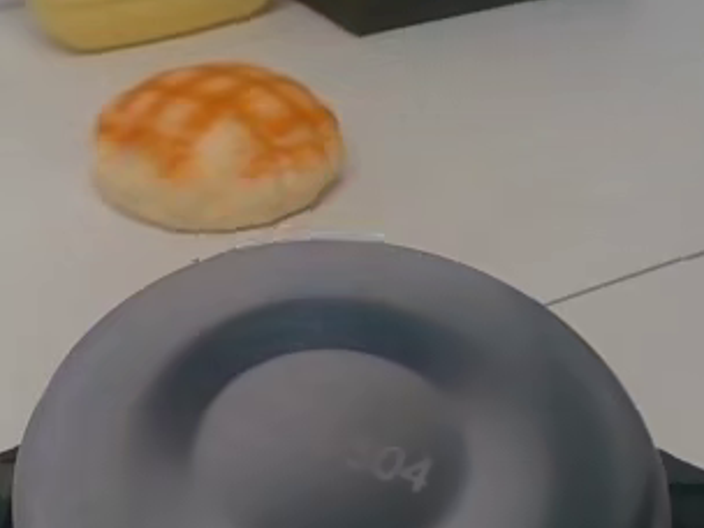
<question>How long would a straight line from pixel [334, 418] to the cup at [339, 515] be? Give it in m. Leave out the unit.</question>
<answer>0.009</answer>
<question>Depth estimate for pixel [96, 383], please. Give it in m. Leave out the unit.</question>
<answer>0.073</answer>
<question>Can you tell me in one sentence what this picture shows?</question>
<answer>A grey, round object marked with what looks like "304" fills the foreground, with a round, golden bun-like item behind it on a pale surface and parts of a yellow object and a dark object at the top edge.</answer>
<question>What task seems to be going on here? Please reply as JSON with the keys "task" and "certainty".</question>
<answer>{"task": "a gripper seems to be holding or reaching for a round grey object above a table", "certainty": "moderate"}</answer>
<question>Where along the depth axis is the cup at [339, 515], counting from the camera? Give it in m. Leave out the unit.</question>
<answer>0.066</answer>
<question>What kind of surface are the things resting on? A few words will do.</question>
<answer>A pale, off-white surface with a thin dark seam</answer>
